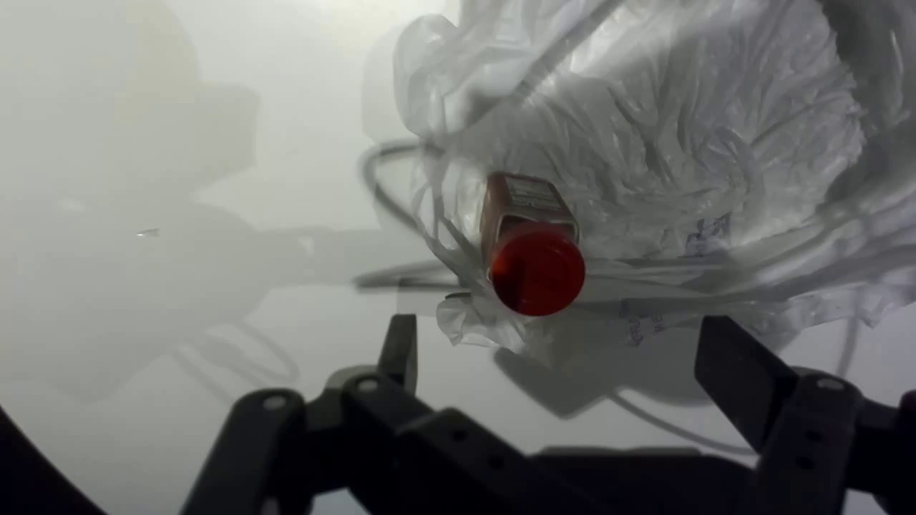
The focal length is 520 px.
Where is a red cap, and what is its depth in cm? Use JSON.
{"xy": [535, 263], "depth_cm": 24.2}
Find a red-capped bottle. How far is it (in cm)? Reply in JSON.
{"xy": [529, 227], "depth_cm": 25.1}
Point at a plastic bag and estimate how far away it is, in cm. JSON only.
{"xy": [704, 113], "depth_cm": 31.4}
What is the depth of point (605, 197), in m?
0.334
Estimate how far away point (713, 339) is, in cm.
15.1
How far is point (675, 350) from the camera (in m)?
0.393
